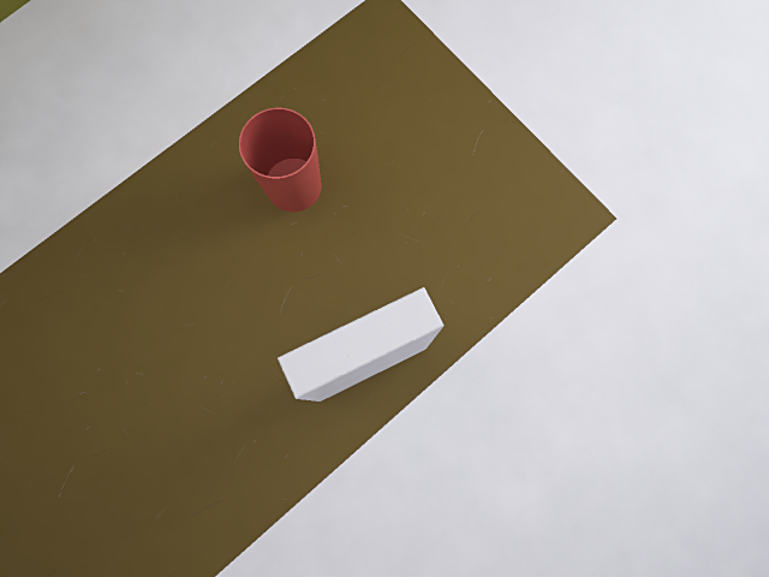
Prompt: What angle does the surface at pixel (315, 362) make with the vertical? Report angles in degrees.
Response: Around 90°.

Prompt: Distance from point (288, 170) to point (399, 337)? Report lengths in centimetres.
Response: Around 22.0 centimetres.

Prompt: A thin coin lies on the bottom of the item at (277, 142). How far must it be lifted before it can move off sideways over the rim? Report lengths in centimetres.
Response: Around 7.5 centimetres.

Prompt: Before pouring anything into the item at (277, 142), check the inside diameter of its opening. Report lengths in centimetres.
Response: Around 5.2 centimetres.

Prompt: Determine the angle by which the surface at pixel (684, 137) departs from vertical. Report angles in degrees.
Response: Around 90°.

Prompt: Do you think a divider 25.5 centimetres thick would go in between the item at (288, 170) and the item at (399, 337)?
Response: No.

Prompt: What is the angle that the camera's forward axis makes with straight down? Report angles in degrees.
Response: Around 12°.

